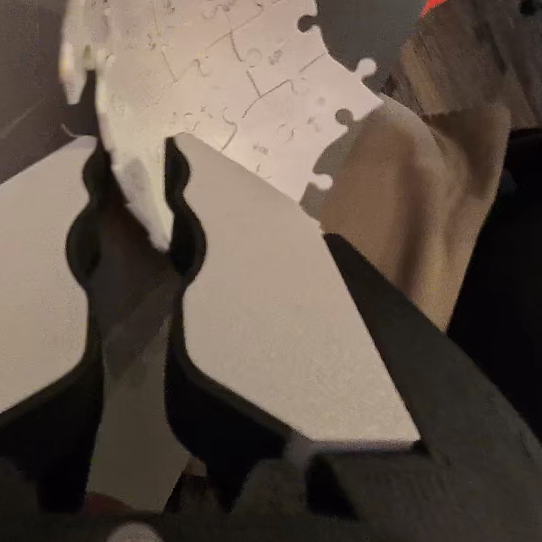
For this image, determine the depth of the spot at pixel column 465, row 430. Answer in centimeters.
7.5
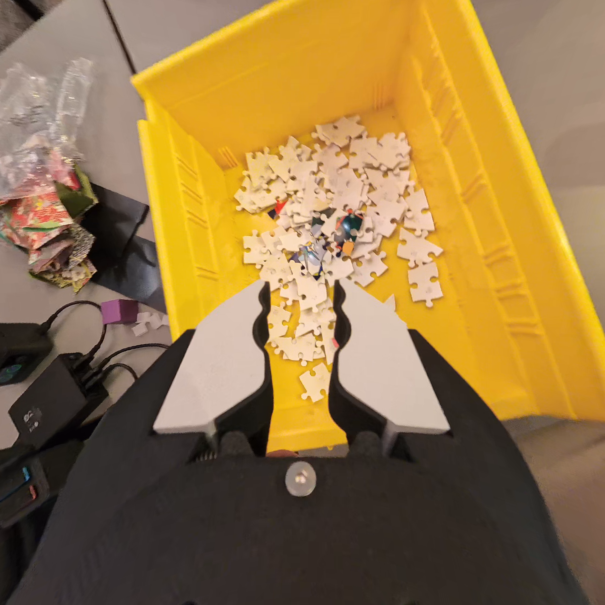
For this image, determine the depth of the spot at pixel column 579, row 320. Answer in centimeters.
11.8
